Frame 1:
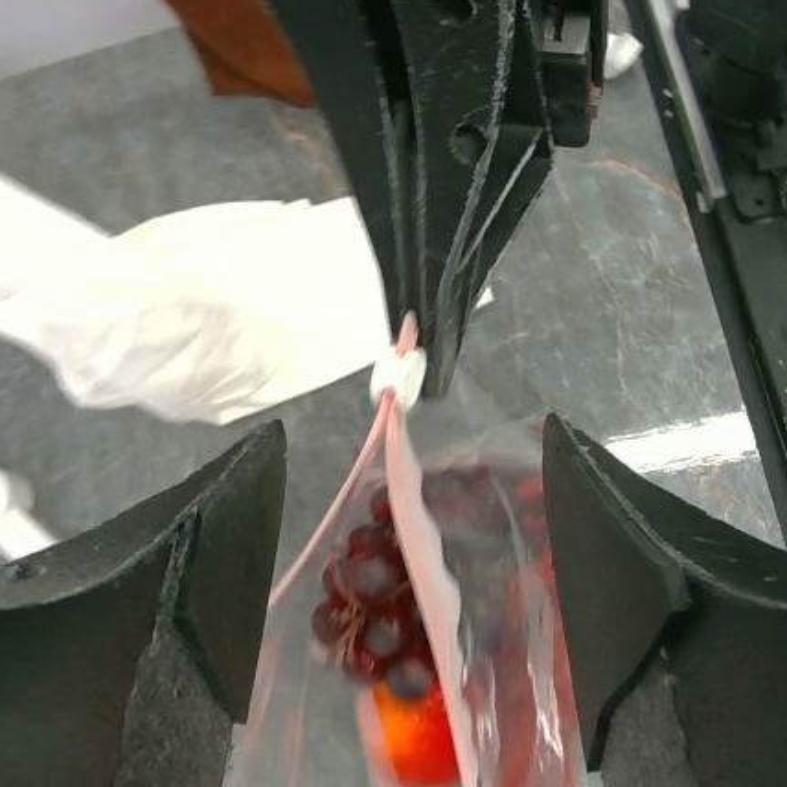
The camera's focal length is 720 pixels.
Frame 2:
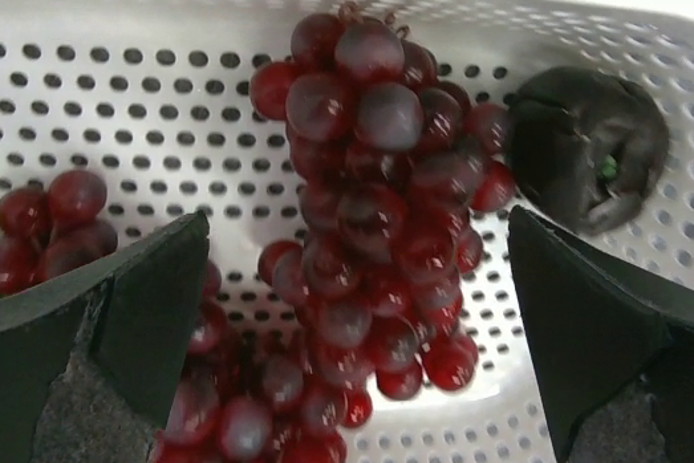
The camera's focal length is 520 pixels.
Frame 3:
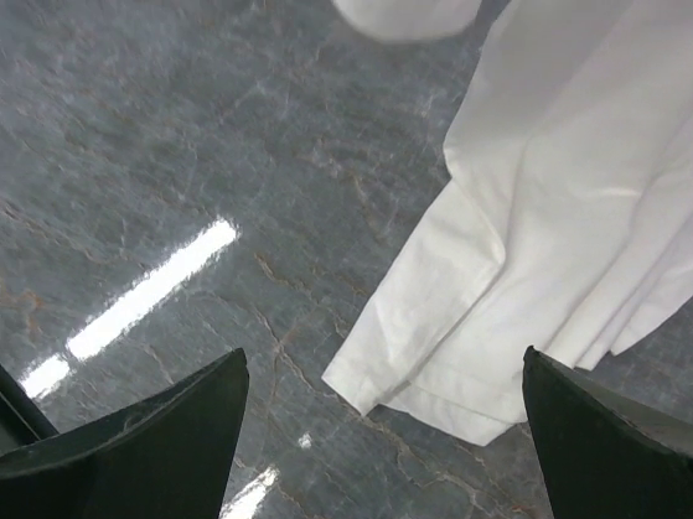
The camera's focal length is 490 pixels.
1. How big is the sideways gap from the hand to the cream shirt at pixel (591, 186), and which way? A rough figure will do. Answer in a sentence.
Centering the tool tip on the cream shirt at pixel (591, 186) calls for a sideways translation of 15 centimetres to the right.
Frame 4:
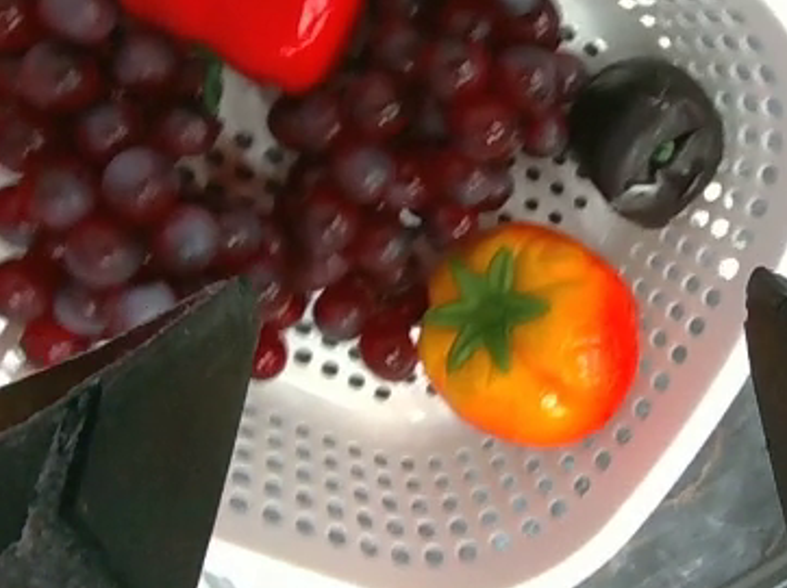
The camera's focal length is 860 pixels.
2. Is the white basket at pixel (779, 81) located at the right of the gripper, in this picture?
Yes
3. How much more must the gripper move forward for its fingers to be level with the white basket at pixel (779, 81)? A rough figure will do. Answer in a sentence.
The approach depth from the fingertips to the white basket at pixel (779, 81) is about 12 centimetres.
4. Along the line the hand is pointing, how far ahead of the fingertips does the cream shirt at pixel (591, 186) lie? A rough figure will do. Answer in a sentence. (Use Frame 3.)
The forward distance from the fingertips along the approach axis to the cream shirt at pixel (591, 186) is 21 centimetres.
